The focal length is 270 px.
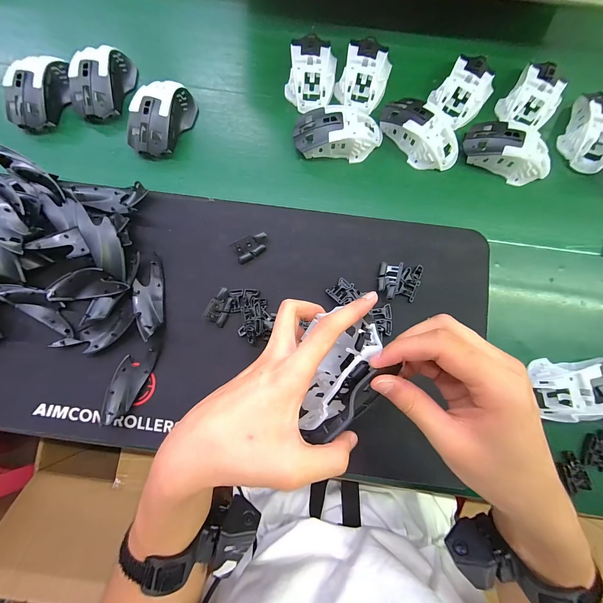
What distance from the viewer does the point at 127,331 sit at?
1.042 feet

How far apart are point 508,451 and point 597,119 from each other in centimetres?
44.7

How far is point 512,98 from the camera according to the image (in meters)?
0.366

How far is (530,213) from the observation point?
0.371 meters

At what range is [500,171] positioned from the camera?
0.363 metres

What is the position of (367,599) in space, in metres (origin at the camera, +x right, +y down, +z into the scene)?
(0.060, 0.274, 0.252)

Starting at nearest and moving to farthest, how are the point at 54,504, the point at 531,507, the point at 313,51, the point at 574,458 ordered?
the point at 531,507
the point at 574,458
the point at 313,51
the point at 54,504

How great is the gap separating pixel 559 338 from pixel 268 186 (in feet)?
1.316

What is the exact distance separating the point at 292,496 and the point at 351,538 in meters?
0.086

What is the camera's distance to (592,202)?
1.214 feet

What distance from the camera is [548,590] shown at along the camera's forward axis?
202 mm

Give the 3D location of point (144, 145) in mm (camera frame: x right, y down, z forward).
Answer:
(-202, -200, 353)

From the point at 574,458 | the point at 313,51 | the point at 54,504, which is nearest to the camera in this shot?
the point at 574,458

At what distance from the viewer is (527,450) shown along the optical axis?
156 millimetres

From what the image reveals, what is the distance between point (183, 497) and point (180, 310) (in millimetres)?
204

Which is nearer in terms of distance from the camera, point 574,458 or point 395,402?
point 395,402

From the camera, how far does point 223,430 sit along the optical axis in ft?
0.586

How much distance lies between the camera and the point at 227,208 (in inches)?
13.62

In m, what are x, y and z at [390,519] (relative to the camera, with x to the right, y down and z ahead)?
(0.114, 0.279, 0.352)

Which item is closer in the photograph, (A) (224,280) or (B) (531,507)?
(B) (531,507)

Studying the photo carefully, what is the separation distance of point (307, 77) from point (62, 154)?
0.352 meters

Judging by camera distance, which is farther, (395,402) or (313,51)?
(313,51)

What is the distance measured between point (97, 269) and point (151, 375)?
13.5 centimetres
